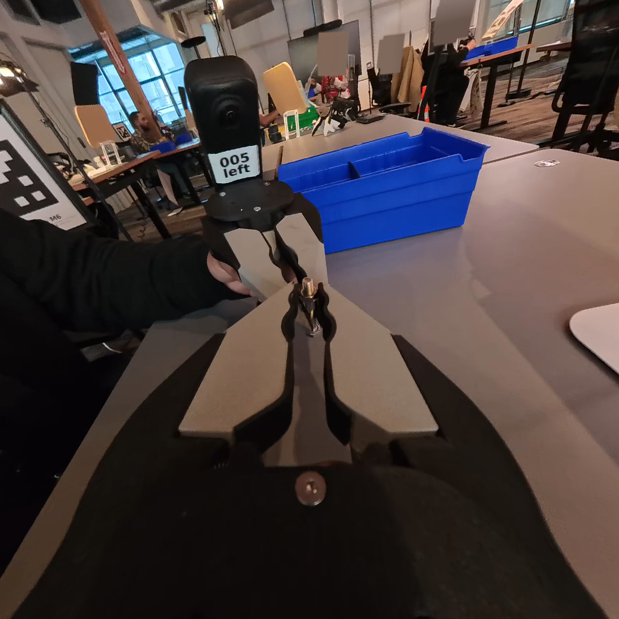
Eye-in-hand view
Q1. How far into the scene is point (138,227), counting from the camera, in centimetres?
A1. 362.7 cm

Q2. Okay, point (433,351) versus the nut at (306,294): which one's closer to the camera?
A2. the nut at (306,294)

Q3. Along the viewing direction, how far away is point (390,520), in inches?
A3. 1.8 in

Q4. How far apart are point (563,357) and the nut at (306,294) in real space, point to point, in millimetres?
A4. 215 mm

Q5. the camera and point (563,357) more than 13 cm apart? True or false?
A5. true

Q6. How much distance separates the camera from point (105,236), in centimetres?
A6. 134.7 cm

